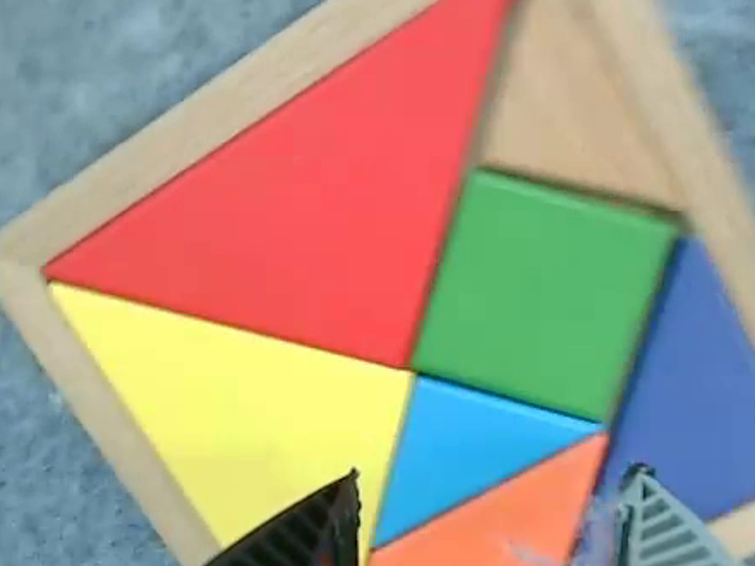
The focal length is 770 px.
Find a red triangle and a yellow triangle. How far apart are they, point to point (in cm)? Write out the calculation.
Red triangle: at (302, 230), depth ≈ 13.2 cm
Yellow triangle: at (256, 419), depth ≈ 14.1 cm
Gap in the image plane ≈ 3.4 cm
Depth gap = 14.1 − 13.2 = 0.9 cm
Distance = √(gap in the image plane² + depth gap²) = √(3.4² + 0.9²) = 3.5 cm
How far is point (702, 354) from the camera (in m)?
0.136
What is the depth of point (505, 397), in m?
0.137
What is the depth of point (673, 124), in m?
0.127
